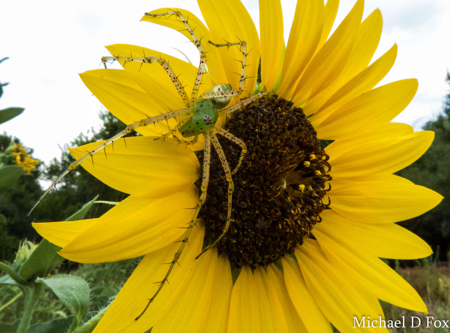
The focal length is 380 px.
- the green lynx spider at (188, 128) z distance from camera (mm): 76
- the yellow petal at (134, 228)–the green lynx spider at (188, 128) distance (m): 0.024
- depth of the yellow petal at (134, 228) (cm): 6.2
